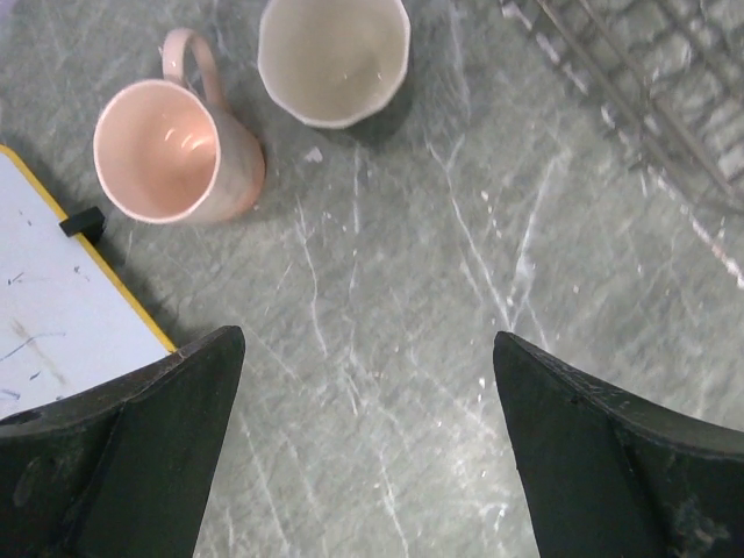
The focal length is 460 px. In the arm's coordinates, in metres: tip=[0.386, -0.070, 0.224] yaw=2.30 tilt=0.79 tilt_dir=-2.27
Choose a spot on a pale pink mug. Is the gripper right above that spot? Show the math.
Pale pink mug: pixel (170, 157)
Where the gripper would land: (417, 281)
Error right in the picture ~ -0.191 m
Error up in the picture ~ 0.097 m
Picture right, in the arm's axes = (cos(yaw), sin(yaw)) = (cos(2.30), sin(2.30)) = (-0.666, 0.746)
Picture up, in the arm's axes = (-sin(yaw), cos(yaw)) = (-0.746, -0.666)
Move = error right * picture right + error up * picture up = -0.191 * (-0.666, 0.746) + 0.097 * (-0.746, -0.666) = (0.055, -0.207) m
Goal = tip + move = (0.386, -0.070) + (0.055, -0.207) = (0.441, -0.277) m
Length of the move = sqrt(0.055**2 + (-0.207)**2) = 0.214 m
Lined up (within 0.02 m)? 0.214 >= 0.02, so no
